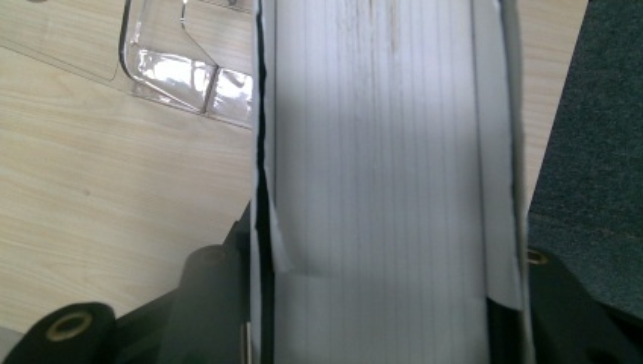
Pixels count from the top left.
Between the point at (x=392, y=231) and the point at (x=580, y=185), the one closer to the camera is the point at (x=392, y=231).
The point at (x=185, y=216) is at a depth of 30.7 centimetres.
The direct distance between the point at (x=185, y=216) and the point at (x=25, y=223) works out to 16.3 centimetres.
In this image, the depth of the point at (x=164, y=34) is roughly 30.1 centimetres.
